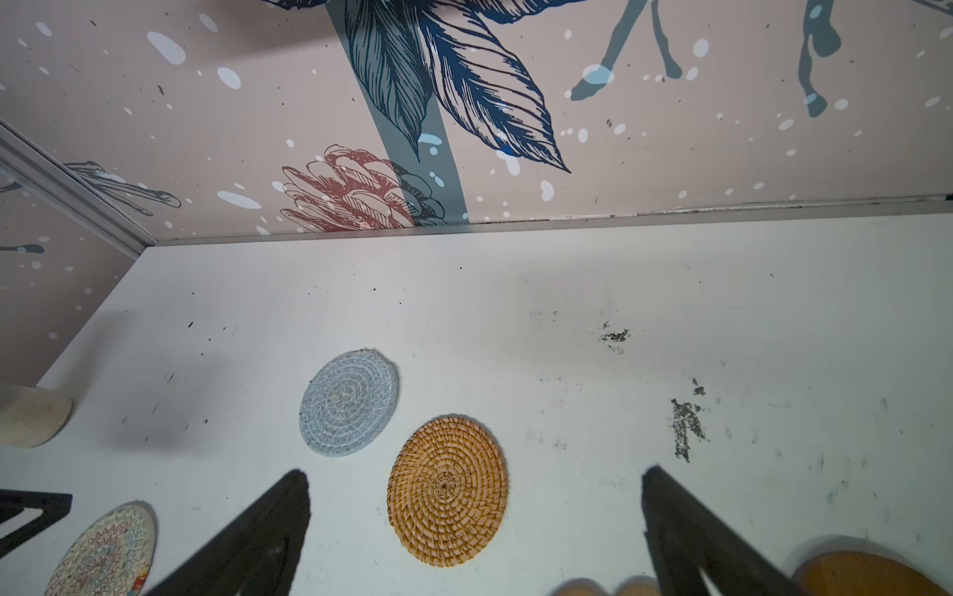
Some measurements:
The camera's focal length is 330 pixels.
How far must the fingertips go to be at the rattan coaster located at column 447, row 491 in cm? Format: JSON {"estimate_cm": 22.5}
